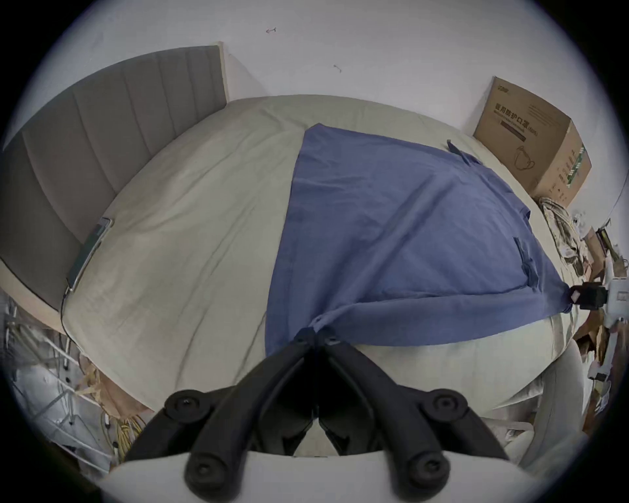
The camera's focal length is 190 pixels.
<question>Which is closer to where the photo was taken from, the surface at (x=344, y=212) or the surface at (x=461, y=354)?</question>
<answer>surface at (x=461, y=354)</answer>
<question>Give me the difference in range between the surface at (x=318, y=148) and the surface at (x=321, y=220), the first being farther. In cm, please. Leave out the unit.</question>
<answer>10.9</answer>
<question>Depth to the surface at (x=279, y=97), please. In cm, please. Leave out the unit.</question>
<answer>69.2</answer>
<question>In the actual world, the surface at (x=279, y=97) is how far from the surface at (x=321, y=220) (cm)? Leave out the unit.</question>
<answer>87.4</answer>
<question>How far does the surface at (x=257, y=186) lie from the point of view of this shot (cm)? Leave out the unit.</question>
<answer>25.8</answer>
<question>Is the surface at (x=165, y=161) less than 10 cm away from where the picture was taken?</question>
<answer>Nope</answer>
